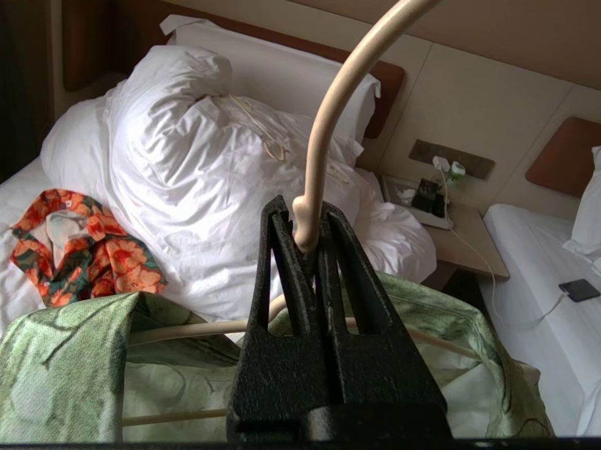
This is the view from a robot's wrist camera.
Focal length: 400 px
- Okay, the spot at [514, 171] versus the spot at [67, 185]: which one's closer to the camera? Tell me briefly.
- the spot at [67, 185]
- Please determine how far apart the spot at [514, 171] and the spot at [67, 185] are. Use m. Tell me briefly.
- About 1.65m.
- Is the spot at [494, 50] more than 0.9m from where the picture was taken? Answer yes or no.
- Yes.
